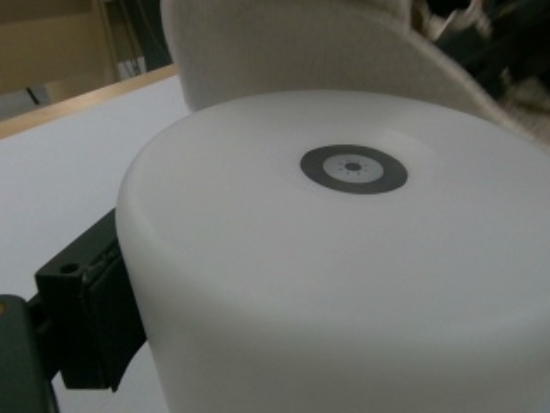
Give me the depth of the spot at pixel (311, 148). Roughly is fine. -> 0.08 m
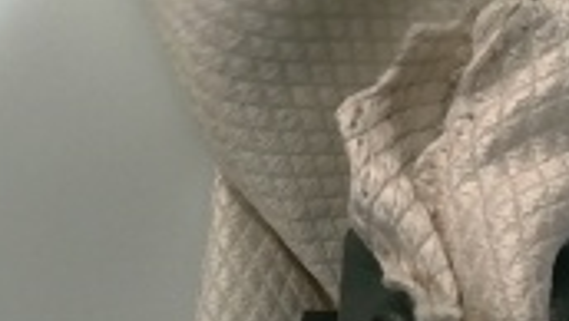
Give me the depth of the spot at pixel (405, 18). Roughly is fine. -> 0.10 m
